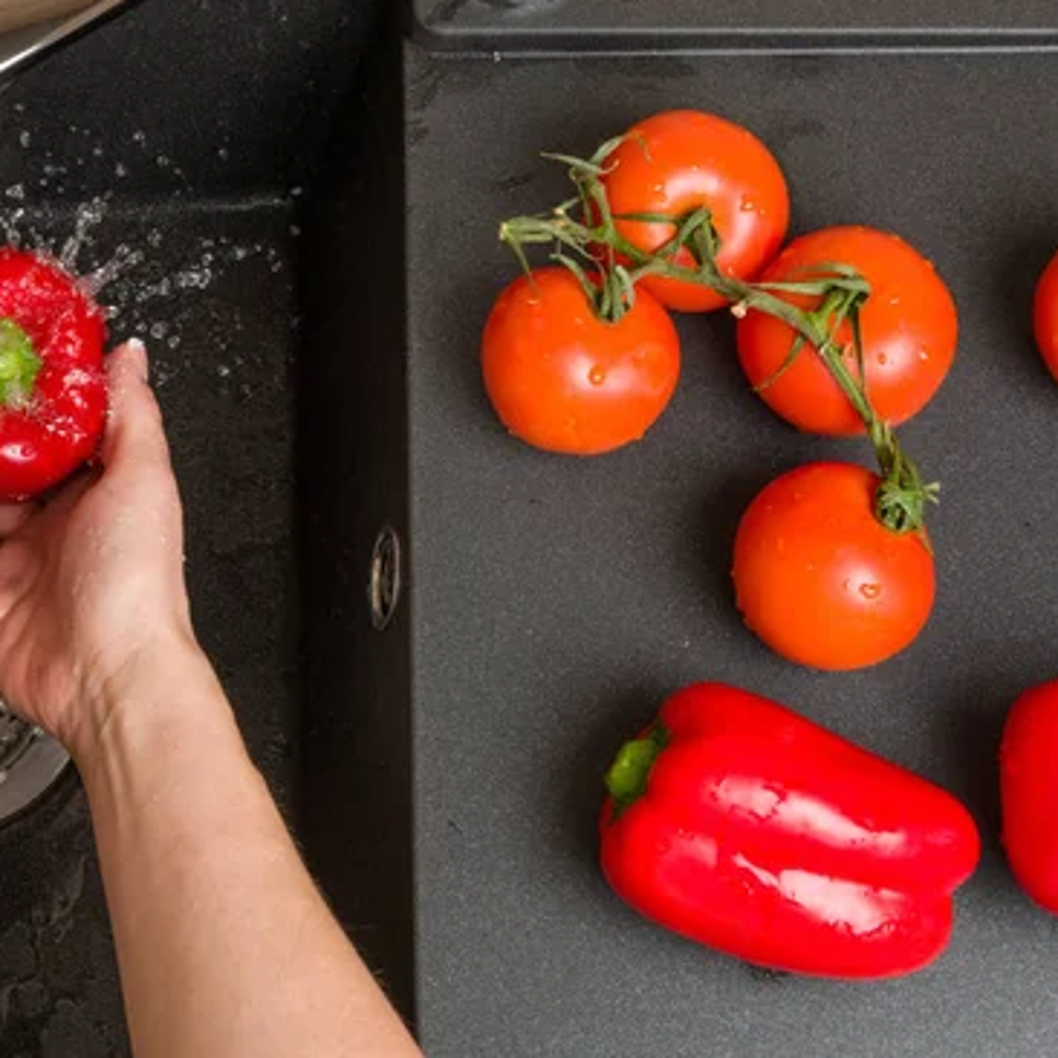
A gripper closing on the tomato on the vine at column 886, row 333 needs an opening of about 7cm.
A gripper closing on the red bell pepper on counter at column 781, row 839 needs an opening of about 8cm.
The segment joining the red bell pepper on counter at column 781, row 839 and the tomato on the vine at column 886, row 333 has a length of 16cm.
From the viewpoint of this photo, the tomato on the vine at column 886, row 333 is 81cm away.
